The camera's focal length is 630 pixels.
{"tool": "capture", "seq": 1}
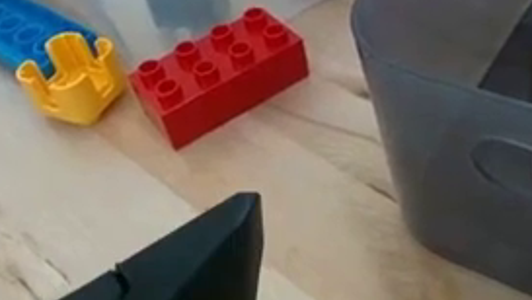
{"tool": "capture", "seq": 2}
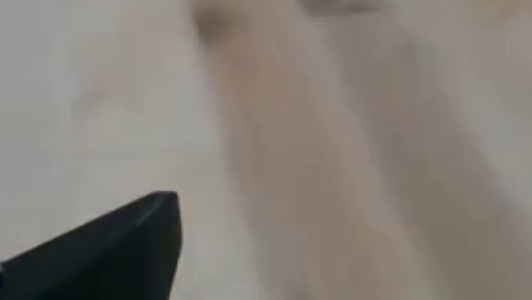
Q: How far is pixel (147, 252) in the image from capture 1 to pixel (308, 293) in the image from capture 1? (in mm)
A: 121 mm
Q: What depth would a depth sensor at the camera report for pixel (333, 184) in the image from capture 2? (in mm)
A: 197 mm
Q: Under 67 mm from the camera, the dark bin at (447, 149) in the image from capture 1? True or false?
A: false
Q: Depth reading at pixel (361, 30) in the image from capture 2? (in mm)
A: 249 mm
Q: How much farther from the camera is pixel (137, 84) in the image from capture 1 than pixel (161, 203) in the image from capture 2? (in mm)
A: 148 mm
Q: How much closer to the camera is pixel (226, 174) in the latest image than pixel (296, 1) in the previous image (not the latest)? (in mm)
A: 94 mm
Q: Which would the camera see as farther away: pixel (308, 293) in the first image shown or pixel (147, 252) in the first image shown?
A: pixel (308, 293) in the first image shown
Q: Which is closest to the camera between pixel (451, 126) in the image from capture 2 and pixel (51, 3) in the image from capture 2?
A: pixel (451, 126) in the image from capture 2
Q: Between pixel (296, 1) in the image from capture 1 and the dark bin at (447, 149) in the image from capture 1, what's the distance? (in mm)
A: 162 mm
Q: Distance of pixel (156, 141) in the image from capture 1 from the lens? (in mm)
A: 257 mm
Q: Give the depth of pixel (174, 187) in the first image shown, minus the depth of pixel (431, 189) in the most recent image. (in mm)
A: 42 mm
